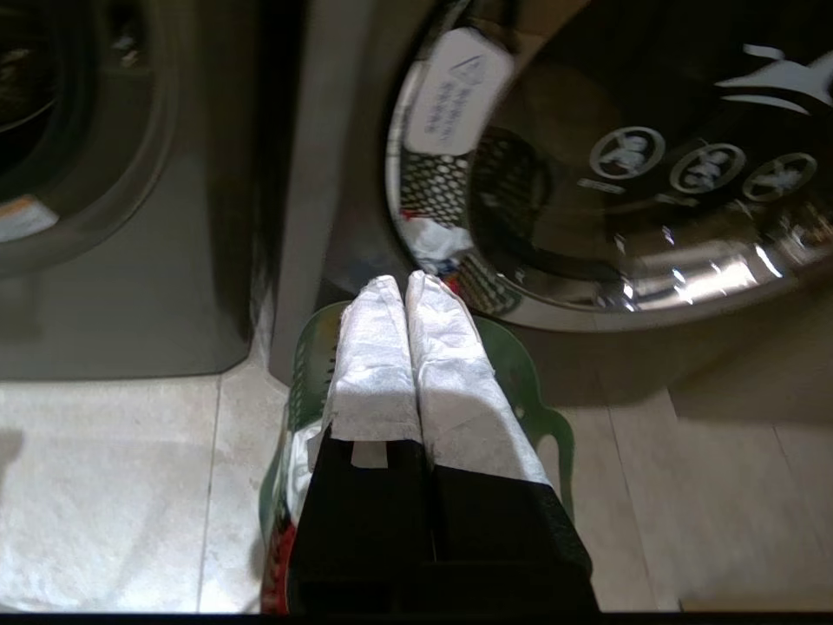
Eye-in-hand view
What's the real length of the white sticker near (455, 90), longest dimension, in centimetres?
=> ~9.6 centimetres
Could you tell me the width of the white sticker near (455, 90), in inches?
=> ~2.2 inches
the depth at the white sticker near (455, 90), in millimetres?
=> ~393 millimetres
